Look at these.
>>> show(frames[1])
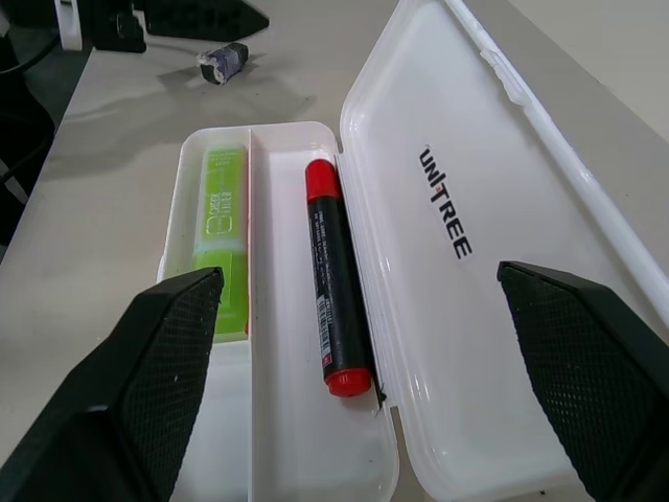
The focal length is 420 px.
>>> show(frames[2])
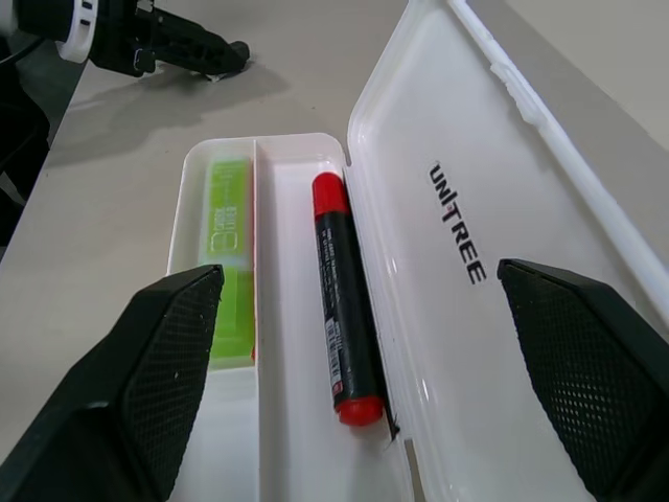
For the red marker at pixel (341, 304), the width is 18 mm.
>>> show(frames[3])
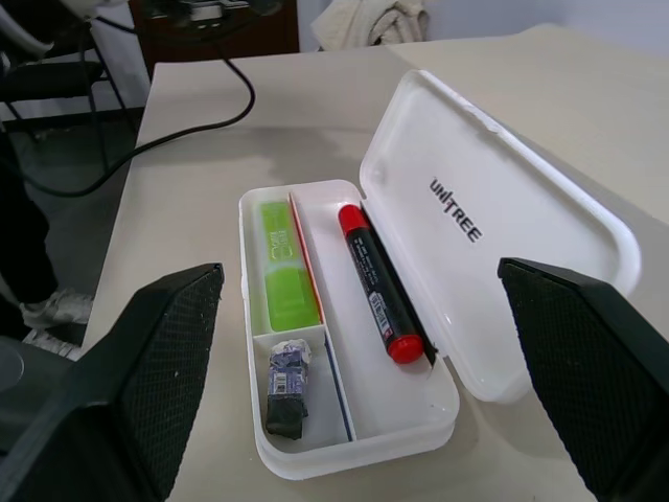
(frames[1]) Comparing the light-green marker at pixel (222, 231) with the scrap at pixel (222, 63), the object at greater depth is the scrap.
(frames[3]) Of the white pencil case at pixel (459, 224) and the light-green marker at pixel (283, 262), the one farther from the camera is the light-green marker.
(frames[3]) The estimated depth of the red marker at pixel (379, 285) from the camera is 223 mm.
